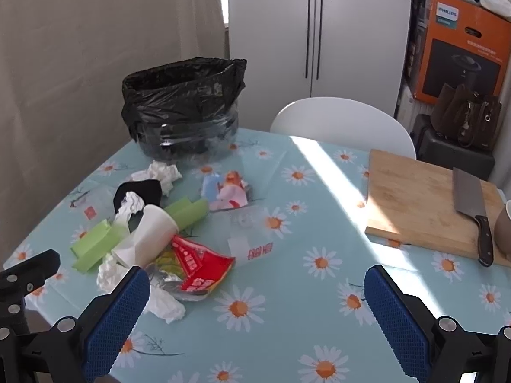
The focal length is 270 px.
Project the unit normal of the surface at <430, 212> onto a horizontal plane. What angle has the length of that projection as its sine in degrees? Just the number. 1
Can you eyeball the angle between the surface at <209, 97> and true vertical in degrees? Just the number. 1
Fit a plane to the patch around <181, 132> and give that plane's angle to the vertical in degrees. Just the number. 13
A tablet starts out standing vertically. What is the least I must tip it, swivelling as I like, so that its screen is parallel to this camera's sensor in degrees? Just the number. 41
